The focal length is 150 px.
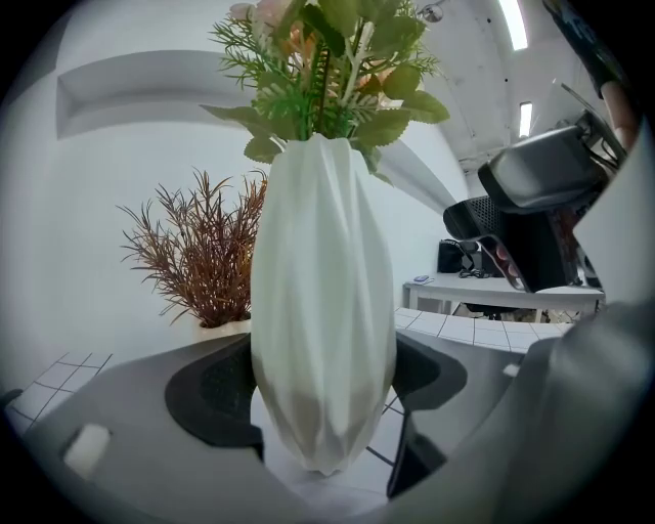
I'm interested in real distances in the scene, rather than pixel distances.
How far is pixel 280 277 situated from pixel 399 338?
0.248ft

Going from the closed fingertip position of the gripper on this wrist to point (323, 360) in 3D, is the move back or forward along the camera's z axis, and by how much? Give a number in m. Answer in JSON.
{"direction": "back", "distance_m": 0.044}

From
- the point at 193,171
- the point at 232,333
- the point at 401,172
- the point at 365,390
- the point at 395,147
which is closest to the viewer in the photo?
the point at 365,390

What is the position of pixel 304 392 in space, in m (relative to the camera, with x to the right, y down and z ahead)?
(-0.010, 0.068, 0.064)

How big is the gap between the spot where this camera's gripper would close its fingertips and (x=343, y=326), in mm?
48

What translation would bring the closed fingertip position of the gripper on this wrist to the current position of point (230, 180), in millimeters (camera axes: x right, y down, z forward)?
(-261, -268, 243)

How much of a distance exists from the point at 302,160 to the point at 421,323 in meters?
0.370

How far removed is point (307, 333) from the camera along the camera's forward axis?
6.6cm

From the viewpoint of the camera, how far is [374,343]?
0.070 m

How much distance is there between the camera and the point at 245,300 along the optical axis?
0.183 m

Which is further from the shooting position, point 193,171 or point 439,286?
point 439,286

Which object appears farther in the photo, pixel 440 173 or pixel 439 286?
pixel 440 173

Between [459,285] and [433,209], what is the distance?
0.923m

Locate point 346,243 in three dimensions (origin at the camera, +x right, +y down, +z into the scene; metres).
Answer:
(0.010, -0.008, 0.071)

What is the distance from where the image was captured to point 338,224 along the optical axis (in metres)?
0.072

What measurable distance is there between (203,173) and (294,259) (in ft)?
1.470

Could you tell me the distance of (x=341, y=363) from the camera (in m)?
0.066

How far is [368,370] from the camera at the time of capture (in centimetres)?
6.8

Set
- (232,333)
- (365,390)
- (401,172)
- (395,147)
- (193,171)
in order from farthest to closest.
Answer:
(401,172) > (395,147) > (193,171) > (232,333) > (365,390)

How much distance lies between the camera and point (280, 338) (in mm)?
67

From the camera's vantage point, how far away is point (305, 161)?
74 millimetres

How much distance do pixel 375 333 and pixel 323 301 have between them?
0.104ft

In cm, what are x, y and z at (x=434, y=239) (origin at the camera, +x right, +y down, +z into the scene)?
(97.3, -17.9, 119.8)

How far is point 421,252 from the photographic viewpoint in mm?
1003

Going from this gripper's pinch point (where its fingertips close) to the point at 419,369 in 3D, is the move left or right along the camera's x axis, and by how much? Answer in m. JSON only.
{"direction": "right", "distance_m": 0.040}

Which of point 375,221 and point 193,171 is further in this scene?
point 193,171

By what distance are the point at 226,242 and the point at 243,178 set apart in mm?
322
